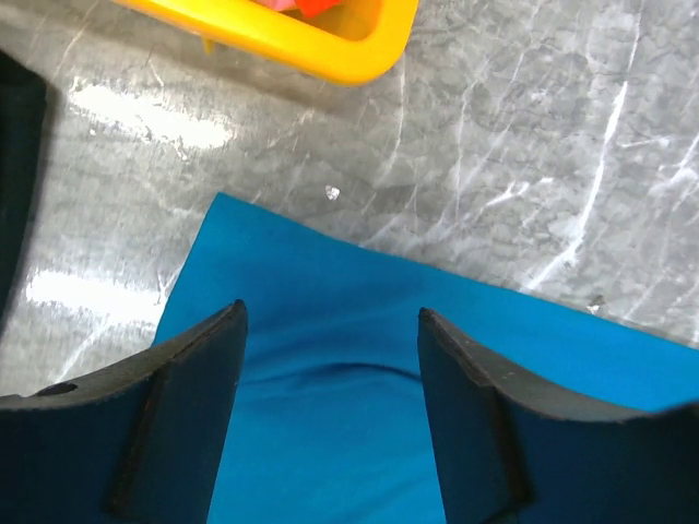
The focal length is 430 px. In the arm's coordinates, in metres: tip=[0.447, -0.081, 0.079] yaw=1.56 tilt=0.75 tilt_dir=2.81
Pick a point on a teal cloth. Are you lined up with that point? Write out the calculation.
Teal cloth: at (329, 444)
Where the gripper would land if lowered straight down: (301, 279)
Gap right in the picture ≈ 0.015 m
Gap up in the picture ≈ -0.095 m
Picture right, in the arm's axes = (cos(yaw), sin(yaw)) = (cos(1.56), sin(1.56)) = (0.011, 1.000)
Picture up, in the arm's axes = (-sin(yaw), cos(yaw)) = (-1.000, 0.011)
Move = gap right × picture right + gap up × picture up = 0.015 × (0.011, 1.000) + (-0.095) × (-1.000, 0.011) = (0.095, 0.014) m
Goal = tip + move = (0.447, -0.081) + (0.095, 0.014) = (0.542, -0.067) m
Distance to move = √(0.095² + 0.014²) = 0.096 m
Lined up (within 0.02 m)? 0.096 ≥ 0.02, so no
